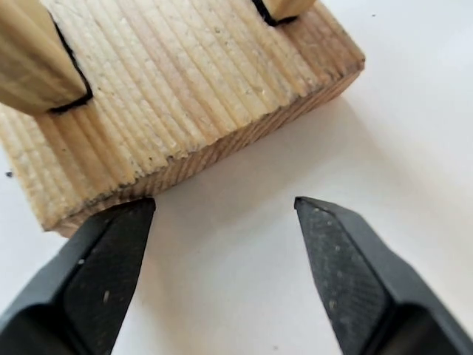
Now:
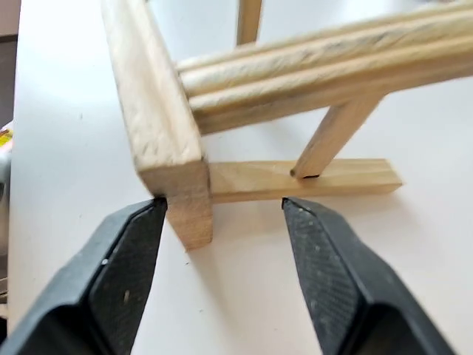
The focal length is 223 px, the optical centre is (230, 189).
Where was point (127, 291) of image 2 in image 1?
on the gripper
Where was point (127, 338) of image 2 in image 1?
on the gripper
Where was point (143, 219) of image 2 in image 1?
on the gripper
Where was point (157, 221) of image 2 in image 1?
on the gripper
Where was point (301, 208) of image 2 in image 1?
on the gripper
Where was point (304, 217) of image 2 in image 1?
on the gripper
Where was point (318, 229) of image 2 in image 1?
on the gripper
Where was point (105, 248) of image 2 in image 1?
on the gripper
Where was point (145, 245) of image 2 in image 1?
on the gripper
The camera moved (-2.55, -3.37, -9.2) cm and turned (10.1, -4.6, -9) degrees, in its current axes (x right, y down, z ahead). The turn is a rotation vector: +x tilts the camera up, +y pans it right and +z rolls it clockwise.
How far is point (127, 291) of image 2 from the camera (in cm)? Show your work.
In image 1: it moves with the camera, so can't triangulate
Depth ~ 6.5 cm
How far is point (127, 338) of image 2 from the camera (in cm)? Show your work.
In image 1: it moves with the camera, so can't triangulate
Depth ~ 6.6 cm
